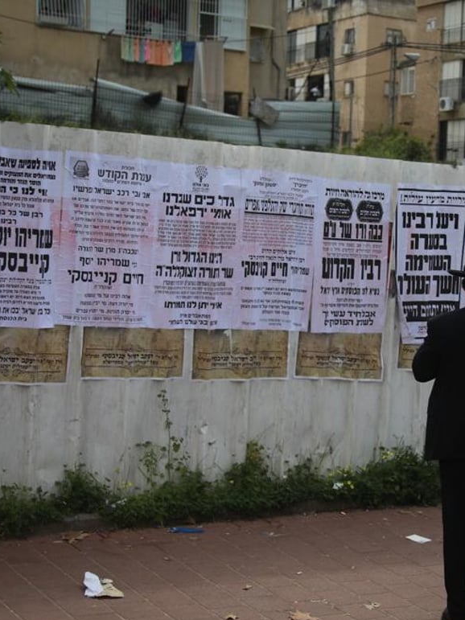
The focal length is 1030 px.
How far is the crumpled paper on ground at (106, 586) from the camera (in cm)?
585.2
